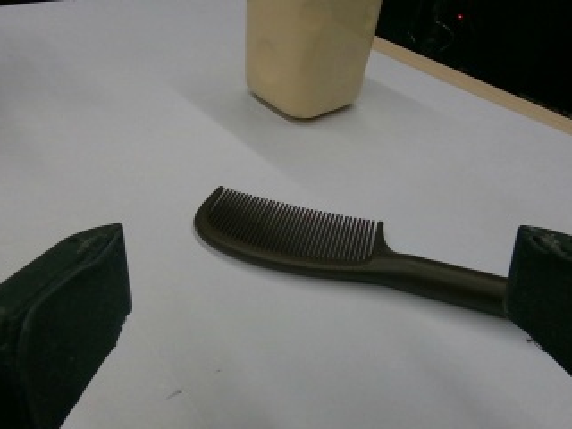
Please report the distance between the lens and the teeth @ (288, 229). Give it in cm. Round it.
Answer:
About 22 cm.
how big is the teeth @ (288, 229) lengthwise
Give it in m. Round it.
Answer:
About 0.09 m.
